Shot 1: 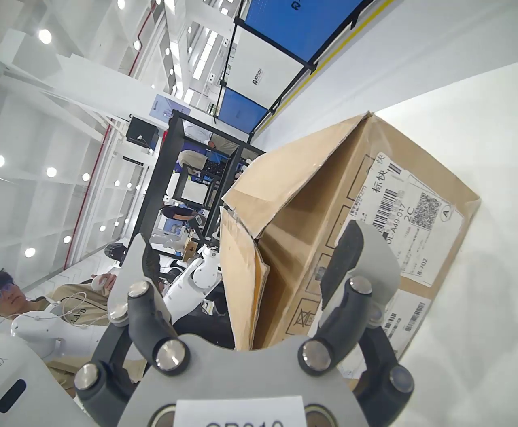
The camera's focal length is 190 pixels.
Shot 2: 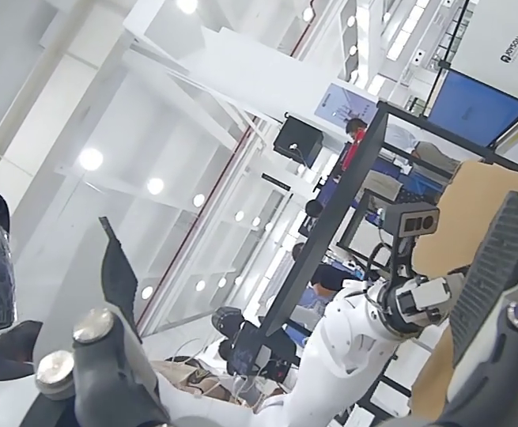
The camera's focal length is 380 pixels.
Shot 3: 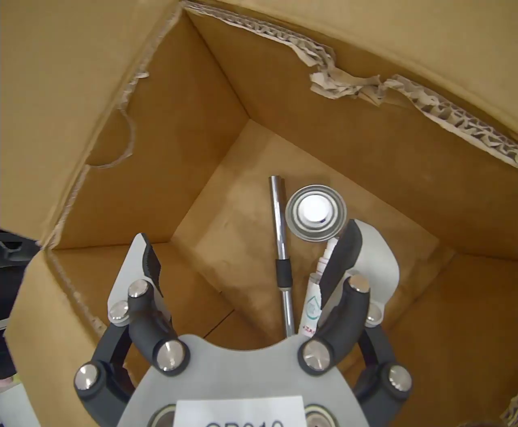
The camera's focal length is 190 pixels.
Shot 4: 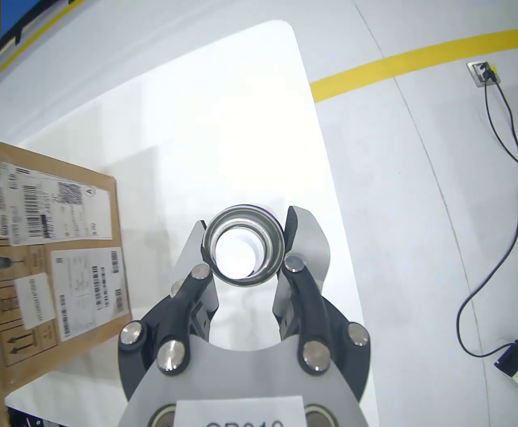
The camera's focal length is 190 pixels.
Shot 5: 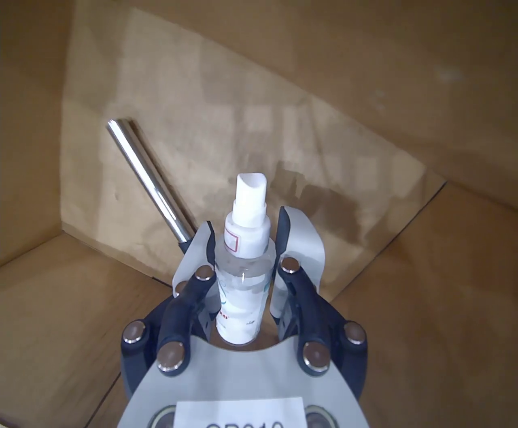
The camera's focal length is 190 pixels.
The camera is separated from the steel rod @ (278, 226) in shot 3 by 9.3 in.
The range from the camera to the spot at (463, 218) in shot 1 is 6.6 in.
